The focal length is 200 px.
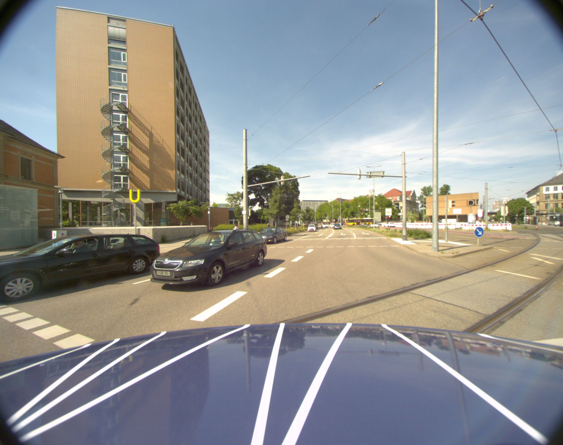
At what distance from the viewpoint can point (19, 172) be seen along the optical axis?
21.8 metres

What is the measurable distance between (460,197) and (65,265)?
60.5 metres

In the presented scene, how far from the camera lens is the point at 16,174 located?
21.5 meters

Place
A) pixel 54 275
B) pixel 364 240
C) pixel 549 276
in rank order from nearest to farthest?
pixel 54 275 → pixel 549 276 → pixel 364 240

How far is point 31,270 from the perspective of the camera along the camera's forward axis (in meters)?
4.58

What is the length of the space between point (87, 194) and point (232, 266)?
43341mm

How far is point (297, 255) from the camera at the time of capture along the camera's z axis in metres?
11.8

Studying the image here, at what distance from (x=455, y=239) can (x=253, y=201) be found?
50674mm

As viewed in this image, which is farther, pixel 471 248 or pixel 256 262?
pixel 471 248

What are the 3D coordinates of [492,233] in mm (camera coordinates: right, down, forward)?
(28306, 1243, 26639)

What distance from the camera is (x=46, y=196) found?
81.0 feet

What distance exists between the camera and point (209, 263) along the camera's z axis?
5.00 m

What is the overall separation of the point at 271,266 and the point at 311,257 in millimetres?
3625

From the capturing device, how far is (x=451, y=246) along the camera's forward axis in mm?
14916

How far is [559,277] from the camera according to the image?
6285 mm

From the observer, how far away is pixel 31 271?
4570 millimetres

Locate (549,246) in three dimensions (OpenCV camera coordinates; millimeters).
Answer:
(18634, 1531, 13802)

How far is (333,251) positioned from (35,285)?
12.7 m

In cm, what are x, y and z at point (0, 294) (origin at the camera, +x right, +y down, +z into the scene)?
(-598, 148, 419)

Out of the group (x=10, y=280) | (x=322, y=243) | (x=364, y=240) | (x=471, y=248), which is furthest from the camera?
(x=364, y=240)

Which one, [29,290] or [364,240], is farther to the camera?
[364,240]

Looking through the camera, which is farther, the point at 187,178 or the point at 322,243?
the point at 187,178

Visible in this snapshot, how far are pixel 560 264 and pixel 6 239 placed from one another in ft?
97.8
